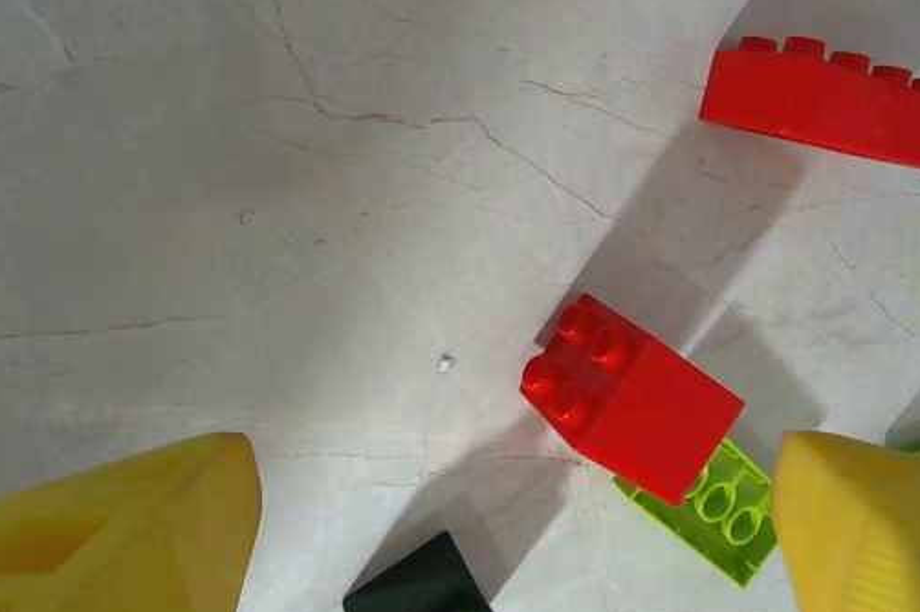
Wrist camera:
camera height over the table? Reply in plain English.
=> It's 15.8cm up.
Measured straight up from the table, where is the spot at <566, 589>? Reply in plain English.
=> Its height is 0.0cm.
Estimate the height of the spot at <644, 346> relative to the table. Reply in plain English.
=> It's 3.1cm up.
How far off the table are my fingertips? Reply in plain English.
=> The tips are 8.3cm up.
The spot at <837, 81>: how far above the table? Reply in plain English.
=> Its height is 3.1cm.
